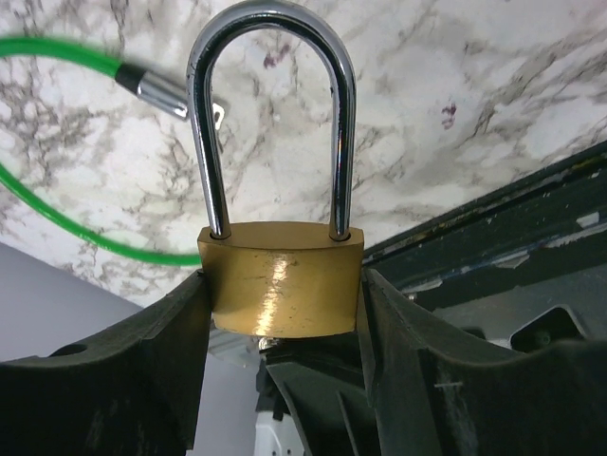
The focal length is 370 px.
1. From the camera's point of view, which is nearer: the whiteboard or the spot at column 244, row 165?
Not in the image
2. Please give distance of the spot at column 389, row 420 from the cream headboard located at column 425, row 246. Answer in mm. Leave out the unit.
Cream headboard not visible
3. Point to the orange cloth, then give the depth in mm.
No orange cloth in this image
